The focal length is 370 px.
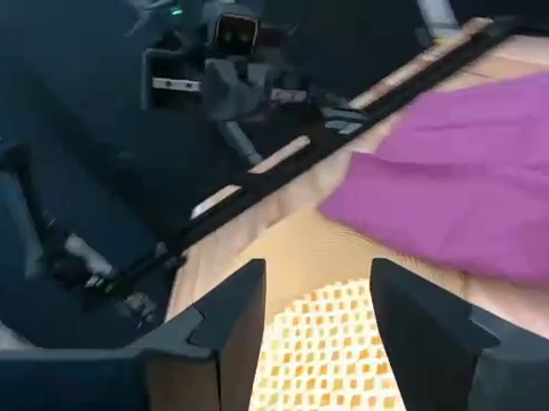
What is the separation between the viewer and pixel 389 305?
0.090m

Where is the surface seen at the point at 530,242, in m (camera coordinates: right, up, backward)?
(0.218, -0.032, -0.309)

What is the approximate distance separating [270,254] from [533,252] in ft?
1.078

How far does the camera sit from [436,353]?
0.069 metres

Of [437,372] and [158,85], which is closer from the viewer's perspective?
[437,372]

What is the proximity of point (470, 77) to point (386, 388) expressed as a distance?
1.689ft

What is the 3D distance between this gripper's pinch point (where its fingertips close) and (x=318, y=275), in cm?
33.9

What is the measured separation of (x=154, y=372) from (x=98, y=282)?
0.890 meters

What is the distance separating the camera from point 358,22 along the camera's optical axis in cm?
103.2

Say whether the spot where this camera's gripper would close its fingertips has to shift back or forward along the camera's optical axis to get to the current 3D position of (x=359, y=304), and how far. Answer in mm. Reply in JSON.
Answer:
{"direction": "forward", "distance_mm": 260}

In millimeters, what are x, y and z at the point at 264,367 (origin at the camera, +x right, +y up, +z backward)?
(-10, -167, -379)

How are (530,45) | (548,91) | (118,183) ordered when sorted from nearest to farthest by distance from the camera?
(548,91), (530,45), (118,183)

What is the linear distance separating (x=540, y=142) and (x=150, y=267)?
2.284 ft

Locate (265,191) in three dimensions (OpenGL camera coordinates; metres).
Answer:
(-0.016, 0.027, -0.722)

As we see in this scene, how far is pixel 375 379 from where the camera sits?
0.301 meters

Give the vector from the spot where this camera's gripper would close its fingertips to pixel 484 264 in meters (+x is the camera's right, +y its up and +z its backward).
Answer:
(0.170, -0.032, -0.208)

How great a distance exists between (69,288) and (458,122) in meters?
0.796

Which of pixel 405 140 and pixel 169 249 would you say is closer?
pixel 405 140

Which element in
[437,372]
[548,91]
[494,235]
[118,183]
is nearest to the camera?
[437,372]

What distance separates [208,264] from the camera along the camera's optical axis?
2.144 feet

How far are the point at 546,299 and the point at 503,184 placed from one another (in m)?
0.146

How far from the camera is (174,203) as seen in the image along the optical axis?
76.4 centimetres

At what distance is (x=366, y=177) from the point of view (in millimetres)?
542

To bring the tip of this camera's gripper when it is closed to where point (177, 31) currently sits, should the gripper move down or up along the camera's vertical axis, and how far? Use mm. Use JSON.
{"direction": "up", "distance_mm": 212}

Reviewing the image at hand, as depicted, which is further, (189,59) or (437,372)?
(189,59)

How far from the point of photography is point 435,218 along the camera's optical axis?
0.398 m

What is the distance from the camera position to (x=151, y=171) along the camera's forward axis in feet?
2.344
